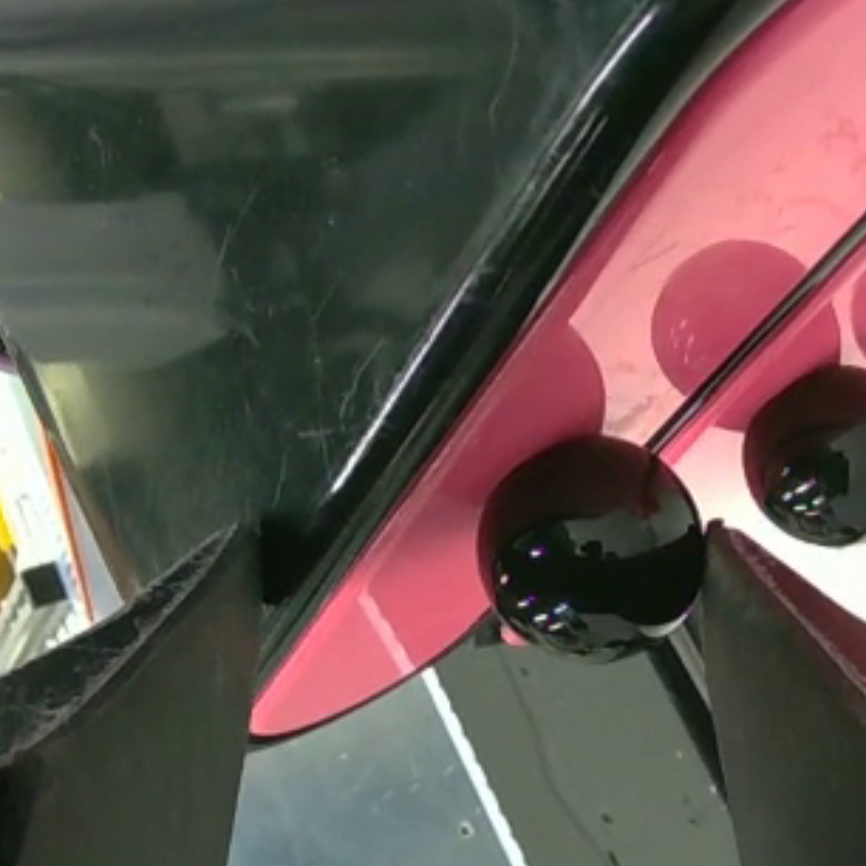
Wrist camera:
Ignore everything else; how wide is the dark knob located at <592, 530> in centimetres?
2.8
